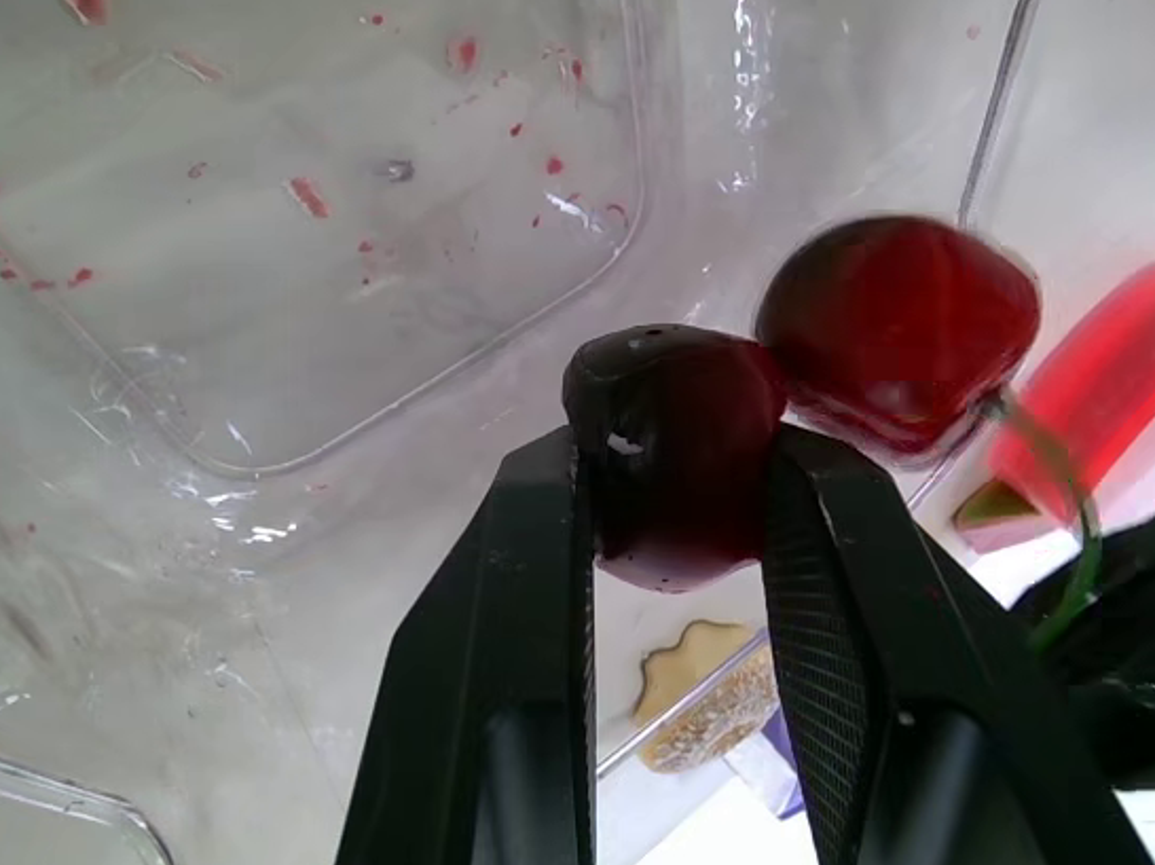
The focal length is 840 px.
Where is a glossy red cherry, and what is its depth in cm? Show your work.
Pixel: (897, 318)
Edges: (786, 262), (992, 393)
Size in the image = √((992 − 786)² + (393 − 262)²) = 244 px
Actual size ≈ 2.8 cm
Depth = focal length × actual size ÷ size in the image = 840 × 2.8 ÷ 244 = 9.6 cm
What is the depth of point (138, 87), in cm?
10.4
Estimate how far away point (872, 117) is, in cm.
20.5
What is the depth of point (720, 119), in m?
0.17
